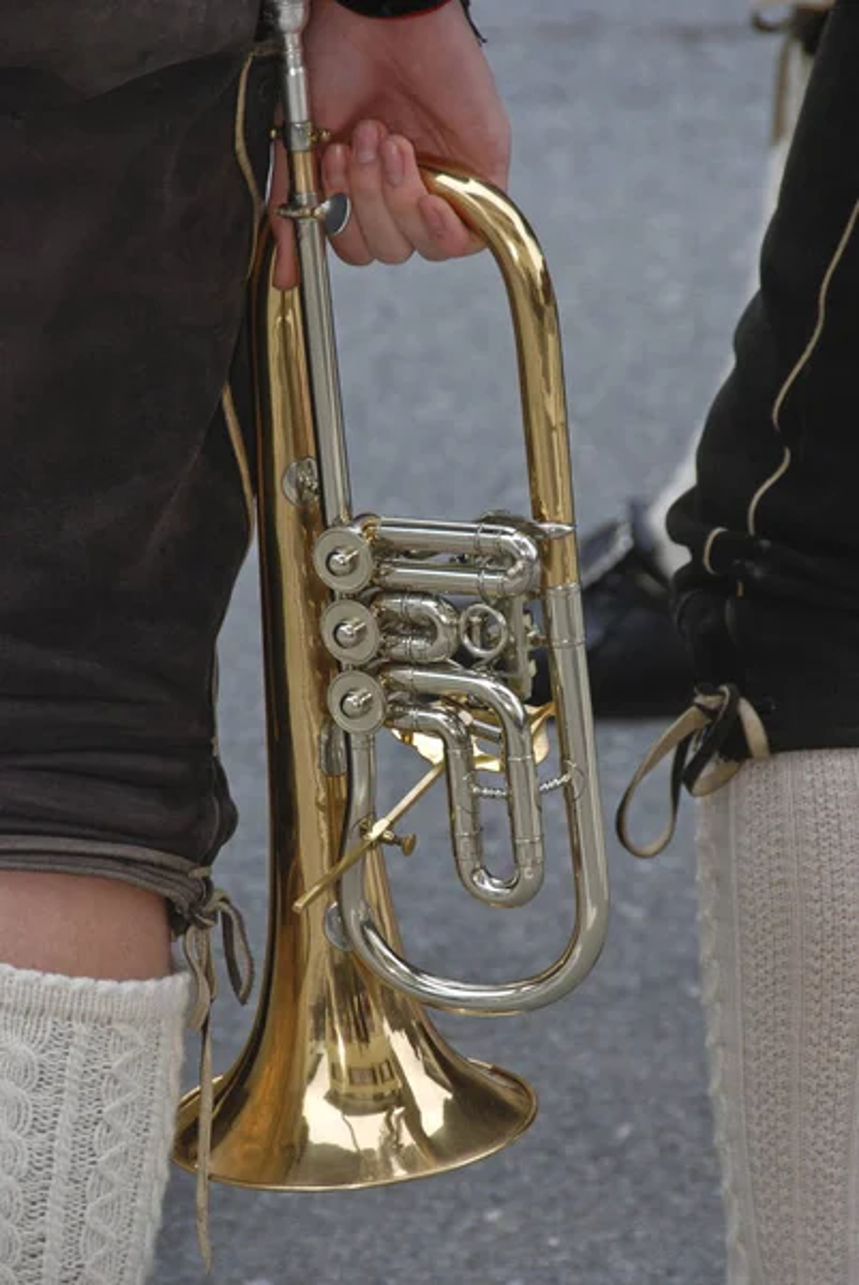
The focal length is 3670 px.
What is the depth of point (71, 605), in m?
1.229
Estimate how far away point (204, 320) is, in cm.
125.1
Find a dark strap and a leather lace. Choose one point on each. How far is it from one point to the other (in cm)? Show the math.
Dark strap: at (695, 759), depth: about 139.1 cm
Leather lace: at (200, 1016), depth: about 130.1 cm
Gap across the image: about 20.2 cm
Depth gap = 139.1 - 130.1 = 9.0 cm
Distance = sqrt(gap across the image^2 + depth gap^2) = sqrt(20.2^2 + 9.0^2) = 22.1 cm
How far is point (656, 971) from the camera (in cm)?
198.1
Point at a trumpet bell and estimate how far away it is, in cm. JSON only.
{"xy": [315, 996], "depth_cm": 141.5}
